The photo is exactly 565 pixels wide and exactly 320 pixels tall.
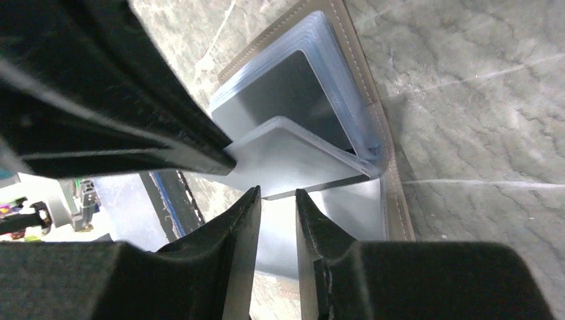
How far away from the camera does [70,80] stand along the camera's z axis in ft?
0.225

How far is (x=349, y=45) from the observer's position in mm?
134

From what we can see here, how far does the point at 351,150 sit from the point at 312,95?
0.031 metres

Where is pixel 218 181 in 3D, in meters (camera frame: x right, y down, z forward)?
(-0.040, 0.013, 0.166)

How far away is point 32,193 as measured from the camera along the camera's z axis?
2.149m

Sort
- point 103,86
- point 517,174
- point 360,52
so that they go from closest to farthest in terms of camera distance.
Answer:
1. point 103,86
2. point 517,174
3. point 360,52

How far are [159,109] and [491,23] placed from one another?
0.380ft

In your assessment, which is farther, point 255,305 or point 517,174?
point 255,305

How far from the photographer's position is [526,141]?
97 mm

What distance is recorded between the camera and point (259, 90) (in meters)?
0.147

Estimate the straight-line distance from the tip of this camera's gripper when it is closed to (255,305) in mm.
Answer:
170

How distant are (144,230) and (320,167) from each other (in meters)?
0.437

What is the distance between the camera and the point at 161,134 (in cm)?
10.0

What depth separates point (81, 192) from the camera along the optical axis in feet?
2.317

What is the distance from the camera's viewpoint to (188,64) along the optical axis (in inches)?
9.48

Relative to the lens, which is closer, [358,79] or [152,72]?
[152,72]

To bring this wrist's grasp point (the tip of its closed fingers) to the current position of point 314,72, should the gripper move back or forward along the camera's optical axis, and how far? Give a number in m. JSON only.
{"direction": "back", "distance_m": 0.025}

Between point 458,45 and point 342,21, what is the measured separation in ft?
0.172

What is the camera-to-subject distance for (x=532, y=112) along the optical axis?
0.094m

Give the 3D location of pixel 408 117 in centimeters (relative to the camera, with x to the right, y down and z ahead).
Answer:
(5.2, -1.8, 12.3)

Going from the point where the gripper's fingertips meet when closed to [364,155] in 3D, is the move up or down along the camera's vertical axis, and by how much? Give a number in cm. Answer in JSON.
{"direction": "up", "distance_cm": 2.0}

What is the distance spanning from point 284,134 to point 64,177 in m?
0.091

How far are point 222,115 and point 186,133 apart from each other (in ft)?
0.206

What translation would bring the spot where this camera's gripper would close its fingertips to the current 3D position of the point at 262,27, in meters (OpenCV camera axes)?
(-0.009, -0.096, 0.021)

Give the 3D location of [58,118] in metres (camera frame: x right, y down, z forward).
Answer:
(-0.079, -0.014, 0.099)

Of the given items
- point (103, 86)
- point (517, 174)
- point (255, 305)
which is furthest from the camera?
point (255, 305)

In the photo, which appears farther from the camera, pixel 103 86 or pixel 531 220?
pixel 531 220
